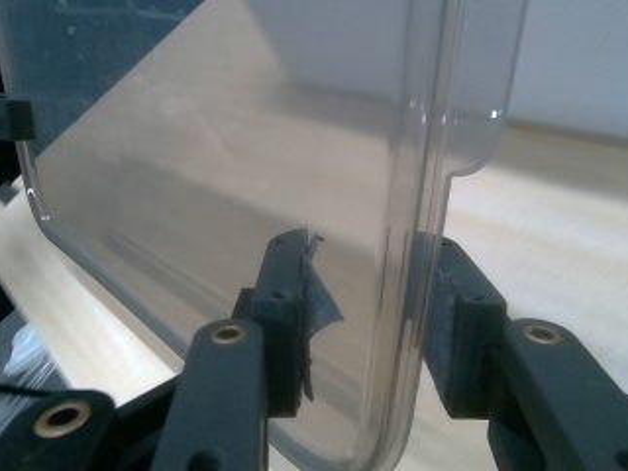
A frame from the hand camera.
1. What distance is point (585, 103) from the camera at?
185 mm
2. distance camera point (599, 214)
180 mm
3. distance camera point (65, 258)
331 mm
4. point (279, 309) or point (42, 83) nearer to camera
point (279, 309)
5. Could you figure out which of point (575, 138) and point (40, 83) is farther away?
point (40, 83)
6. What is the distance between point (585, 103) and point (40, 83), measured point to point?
281 mm
